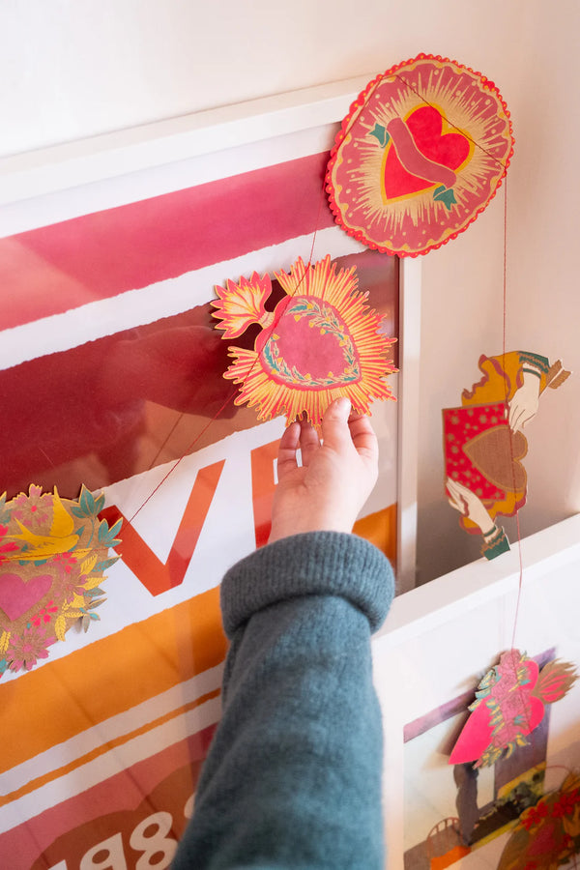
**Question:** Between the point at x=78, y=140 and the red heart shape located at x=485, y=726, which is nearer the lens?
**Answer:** The point at x=78, y=140

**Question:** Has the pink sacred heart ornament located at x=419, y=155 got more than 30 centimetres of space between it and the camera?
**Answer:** Yep

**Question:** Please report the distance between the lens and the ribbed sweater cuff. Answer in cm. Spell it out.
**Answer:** Seventy centimetres

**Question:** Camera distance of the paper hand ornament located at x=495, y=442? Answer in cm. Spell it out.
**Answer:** Ninety-five centimetres

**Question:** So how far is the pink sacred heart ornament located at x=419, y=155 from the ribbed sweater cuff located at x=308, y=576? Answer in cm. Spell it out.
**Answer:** Thirty-three centimetres

